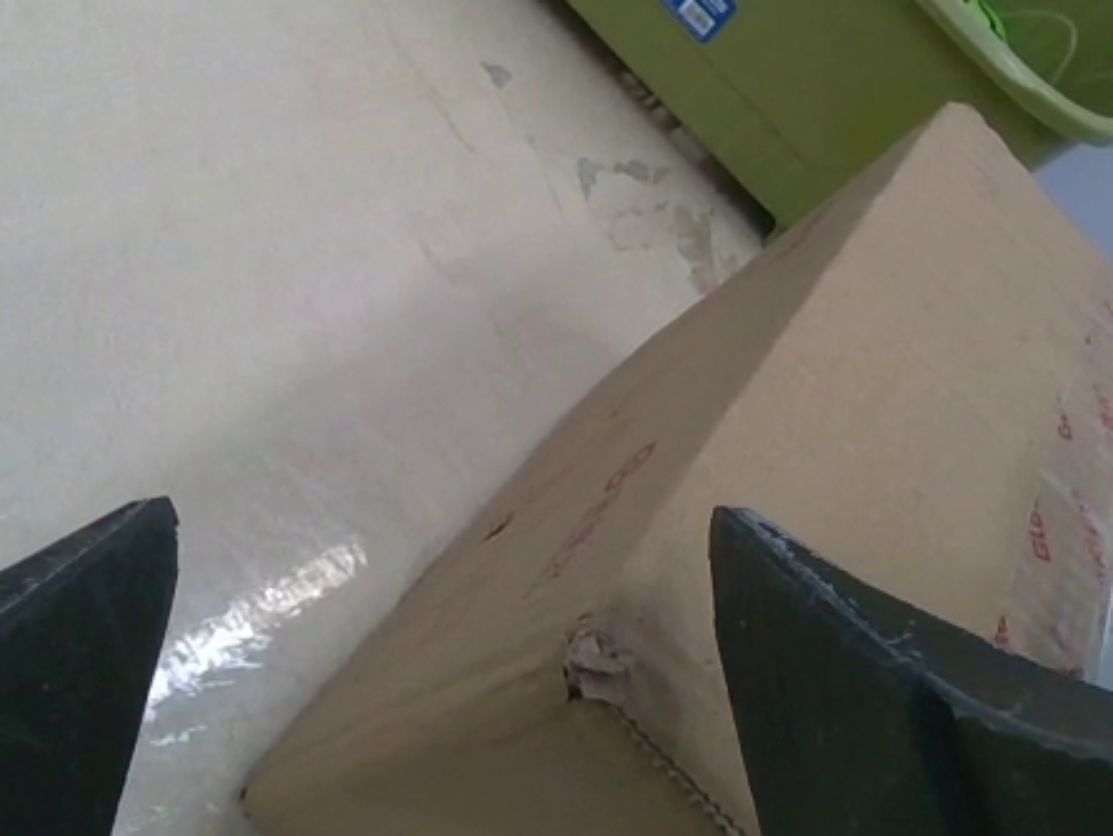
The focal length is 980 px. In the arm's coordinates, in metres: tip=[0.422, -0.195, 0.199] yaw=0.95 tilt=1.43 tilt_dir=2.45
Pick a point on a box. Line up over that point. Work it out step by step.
Box: at (914, 384)
Where the gripper would land: (178, 754)
Error right in the image ≈ 0.119 m
Error up in the image ≈ 0.058 m
Image right, in the arm's axes = (cos(yaw), sin(yaw)) = (cos(0.95), sin(0.95)) = (0.582, 0.813)
Image up, in the arm's axes = (-sin(yaw), cos(yaw)) = (-0.813, 0.582)
Move = error right × image right + error up × image up = 0.119 × (0.582, 0.813) + 0.058 × (-0.813, 0.582) = (0.022, 0.131) m
Target = tip + move = (0.422, -0.195) + (0.022, 0.131) = (0.444, -0.064) m
Distance to move = √(0.022² + 0.131²) = 0.133 m
Lined up to begin with (within 0.02 m)? 0.133 ≥ 0.02, so no
